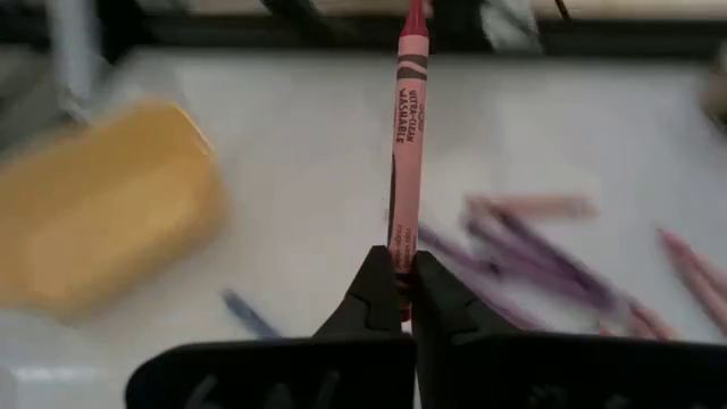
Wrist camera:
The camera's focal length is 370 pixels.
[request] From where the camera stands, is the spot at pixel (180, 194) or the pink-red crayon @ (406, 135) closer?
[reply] It looks like the pink-red crayon @ (406, 135) is nearer.
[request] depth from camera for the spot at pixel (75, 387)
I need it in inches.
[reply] It's roughly 8.5 in from the lens.
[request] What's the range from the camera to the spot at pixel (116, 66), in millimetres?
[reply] The depth is 408 mm.
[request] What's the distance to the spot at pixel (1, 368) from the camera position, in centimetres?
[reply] Estimated at 22.5 cm.
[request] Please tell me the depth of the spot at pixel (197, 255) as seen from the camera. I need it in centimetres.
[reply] 26.8 cm.
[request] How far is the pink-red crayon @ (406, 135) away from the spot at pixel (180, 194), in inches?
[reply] approx 10.0 in
